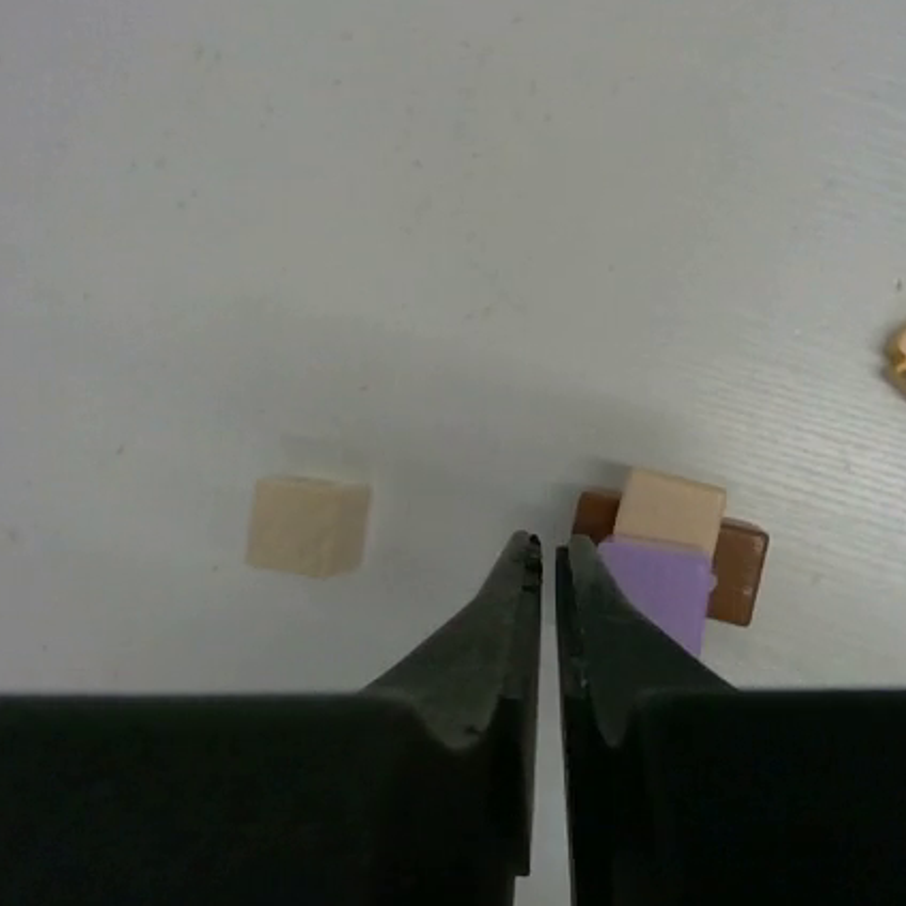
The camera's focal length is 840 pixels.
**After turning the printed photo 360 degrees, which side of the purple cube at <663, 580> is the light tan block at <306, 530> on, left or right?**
left

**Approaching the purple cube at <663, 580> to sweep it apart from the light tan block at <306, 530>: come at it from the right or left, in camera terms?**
left

